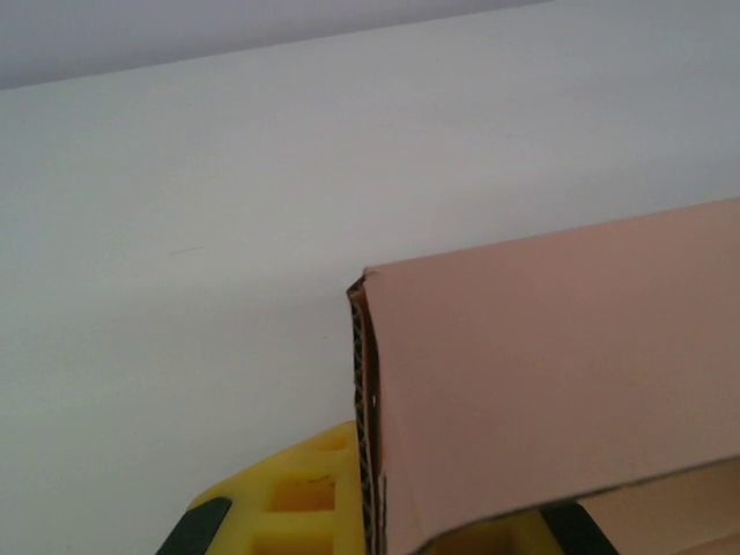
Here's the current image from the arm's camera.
**Question:** What is the distance between the camera and pixel [553, 223]?
A: 246 millimetres B: 143 millimetres
**Answer:** A: 246 millimetres

**Question:** What distance separates pixel [407, 157] from the camera?
A: 294 millimetres B: 483 millimetres
**Answer:** A: 294 millimetres

**Question:** Is it more than 200 millimetres from the camera to pixel [198, 257]?
A: No B: Yes
**Answer:** B: Yes

**Question:** Tell me how far into the scene pixel [288, 140] sits, measured from the camera.
A: 215 millimetres B: 146 millimetres C: 99 millimetres D: 317 millimetres
**Answer:** D: 317 millimetres

**Question:** Distance from pixel [288, 140] to pixel [553, 223]?
A: 339 millimetres B: 184 millimetres
**Answer:** B: 184 millimetres

